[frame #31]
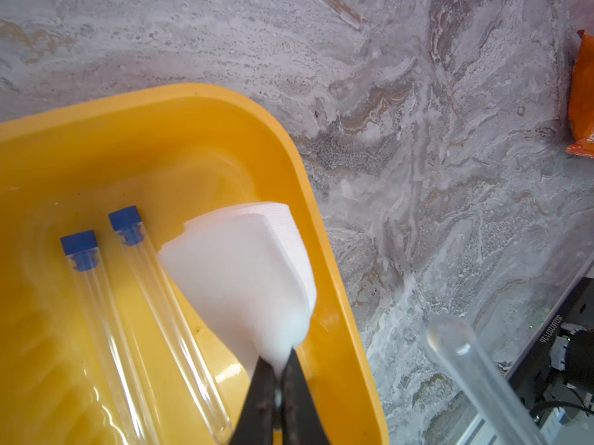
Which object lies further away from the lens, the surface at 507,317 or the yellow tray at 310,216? It would be the surface at 507,317.
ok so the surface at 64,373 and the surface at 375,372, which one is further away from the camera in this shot The more distant is the surface at 375,372.
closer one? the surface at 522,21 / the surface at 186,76 The surface at 186,76 sits closer.
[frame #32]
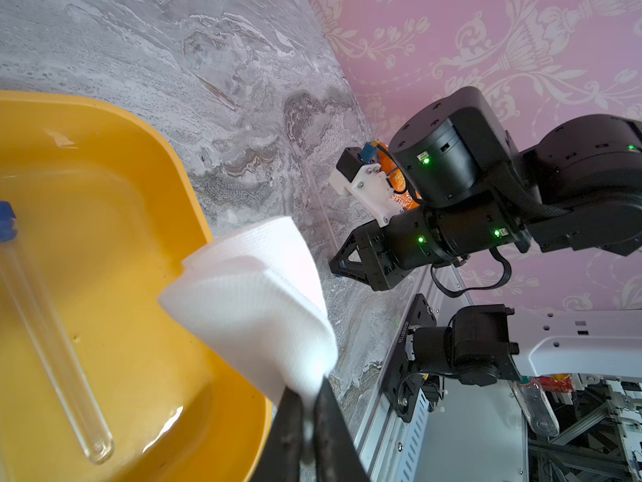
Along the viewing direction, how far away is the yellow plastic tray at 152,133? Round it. 0.18 m from the camera.
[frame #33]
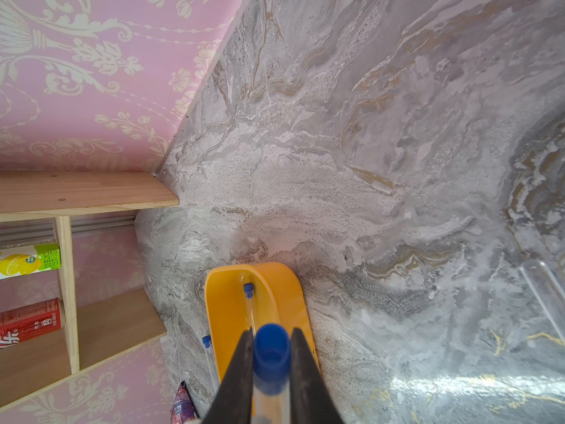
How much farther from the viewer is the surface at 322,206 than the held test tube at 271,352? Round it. By about 0.20 m.
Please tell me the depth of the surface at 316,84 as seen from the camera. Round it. Somewhere near 0.28 m.
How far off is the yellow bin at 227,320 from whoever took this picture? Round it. It's roughly 0.38 m from the lens.
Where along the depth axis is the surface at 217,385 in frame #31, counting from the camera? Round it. 0.17 m from the camera.
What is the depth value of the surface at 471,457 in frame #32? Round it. Somewhere near 0.52 m.
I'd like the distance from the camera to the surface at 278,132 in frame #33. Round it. Around 0.33 m.
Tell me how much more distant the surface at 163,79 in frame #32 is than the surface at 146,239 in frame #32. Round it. Approximately 0.05 m.
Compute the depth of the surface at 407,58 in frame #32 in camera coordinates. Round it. Close to 0.54 m.
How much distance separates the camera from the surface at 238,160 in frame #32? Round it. Approximately 0.30 m.
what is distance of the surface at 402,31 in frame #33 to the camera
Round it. The surface at 402,31 in frame #33 sits about 0.22 m away.
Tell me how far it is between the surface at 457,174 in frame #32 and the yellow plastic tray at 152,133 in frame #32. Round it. Roughly 0.22 m in a straight line.
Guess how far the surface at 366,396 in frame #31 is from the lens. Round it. Looks like 0.15 m.
